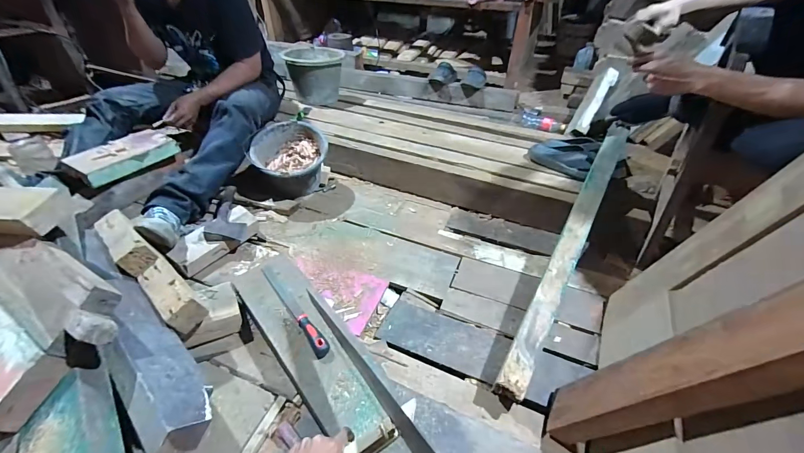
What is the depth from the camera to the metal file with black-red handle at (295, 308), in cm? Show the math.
Opposite edges: (268, 267), (326, 356)
Actual span across the view ≈ 23.7 cm
Span in the image = √((326 − 268)² + (356 − 267)²) = 106 px
Focal length ≈ 350 px
Distance from the camera = focal length × actual span ÷ span in the image = 350 × 23.7 ÷ 106 = 78.3 cm
